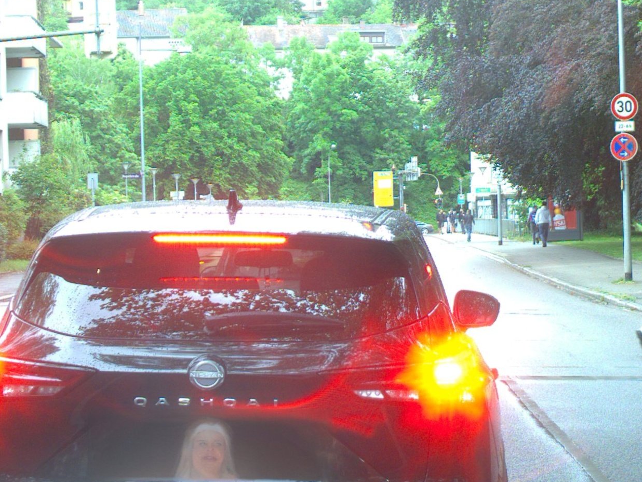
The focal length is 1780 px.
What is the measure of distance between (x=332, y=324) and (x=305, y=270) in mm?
178

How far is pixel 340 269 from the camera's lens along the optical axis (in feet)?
17.4

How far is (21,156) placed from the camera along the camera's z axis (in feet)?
212

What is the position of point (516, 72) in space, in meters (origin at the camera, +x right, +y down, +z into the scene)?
(6.36, -5.47, 57.91)

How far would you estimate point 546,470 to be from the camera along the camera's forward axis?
443 inches

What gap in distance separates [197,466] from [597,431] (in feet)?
27.9

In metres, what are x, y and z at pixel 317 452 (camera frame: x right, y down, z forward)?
(-0.01, 0.60, 5.13)

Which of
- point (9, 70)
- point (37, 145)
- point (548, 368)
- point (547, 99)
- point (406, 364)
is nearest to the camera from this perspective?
point (406, 364)

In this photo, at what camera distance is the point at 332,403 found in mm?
5169

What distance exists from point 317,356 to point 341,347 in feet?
0.66

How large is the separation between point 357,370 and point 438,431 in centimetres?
30

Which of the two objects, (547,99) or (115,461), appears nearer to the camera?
(115,461)

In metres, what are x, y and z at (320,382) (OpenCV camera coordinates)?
(0.00, 0.41, 5.17)

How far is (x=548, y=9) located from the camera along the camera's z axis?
188 feet

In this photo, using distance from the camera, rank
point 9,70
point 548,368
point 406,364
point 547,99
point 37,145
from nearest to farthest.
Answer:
point 406,364, point 548,368, point 547,99, point 9,70, point 37,145

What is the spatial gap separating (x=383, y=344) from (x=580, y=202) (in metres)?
64.5

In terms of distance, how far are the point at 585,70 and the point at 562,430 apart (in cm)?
3797

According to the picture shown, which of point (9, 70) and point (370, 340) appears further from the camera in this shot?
point (9, 70)

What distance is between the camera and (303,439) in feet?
16.9

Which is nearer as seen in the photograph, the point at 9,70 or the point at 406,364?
the point at 406,364

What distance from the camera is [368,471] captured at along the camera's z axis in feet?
17.1

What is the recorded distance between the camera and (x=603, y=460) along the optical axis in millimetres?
11622

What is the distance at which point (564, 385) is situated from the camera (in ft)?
56.0
